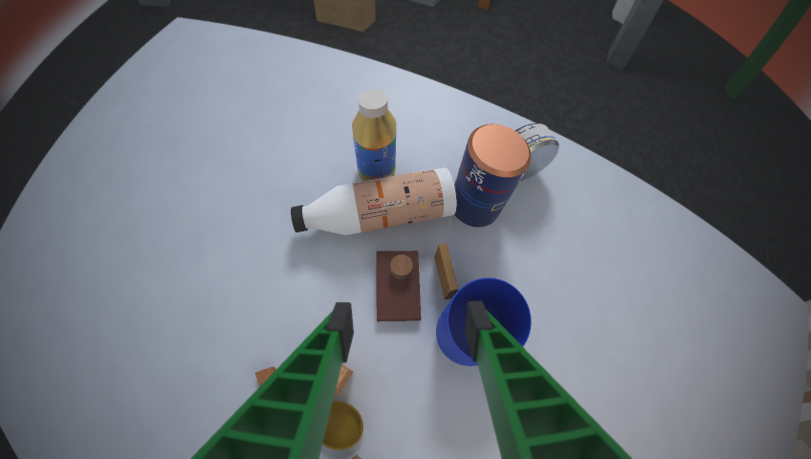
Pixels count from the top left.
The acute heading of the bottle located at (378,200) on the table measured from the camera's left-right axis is 13 deg.
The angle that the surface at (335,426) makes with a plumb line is 90 deg.
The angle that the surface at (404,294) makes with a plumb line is 90 deg.
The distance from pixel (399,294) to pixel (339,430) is 164 mm.
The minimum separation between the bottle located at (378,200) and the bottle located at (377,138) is 13 mm.
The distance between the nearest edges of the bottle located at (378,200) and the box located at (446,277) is 38 mm.
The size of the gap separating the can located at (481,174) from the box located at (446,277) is 50 mm.
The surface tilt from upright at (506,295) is 0 deg.
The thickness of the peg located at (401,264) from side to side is 24 mm.
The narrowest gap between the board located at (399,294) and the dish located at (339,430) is 95 mm.
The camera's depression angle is 66 deg.
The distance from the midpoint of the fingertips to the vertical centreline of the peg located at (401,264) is 87 mm.
